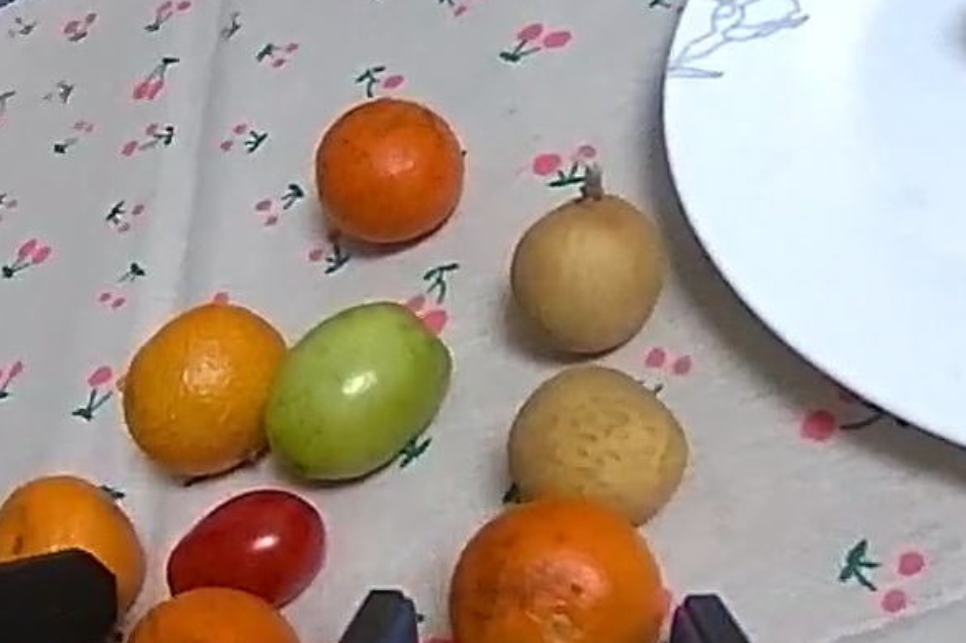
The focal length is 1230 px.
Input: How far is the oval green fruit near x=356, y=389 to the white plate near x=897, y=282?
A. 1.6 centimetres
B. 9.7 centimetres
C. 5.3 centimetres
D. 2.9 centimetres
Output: B.
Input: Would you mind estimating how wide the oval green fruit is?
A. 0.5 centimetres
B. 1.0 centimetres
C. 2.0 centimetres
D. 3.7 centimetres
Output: D.
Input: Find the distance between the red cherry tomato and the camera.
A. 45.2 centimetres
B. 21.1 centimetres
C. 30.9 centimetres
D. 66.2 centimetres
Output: B.
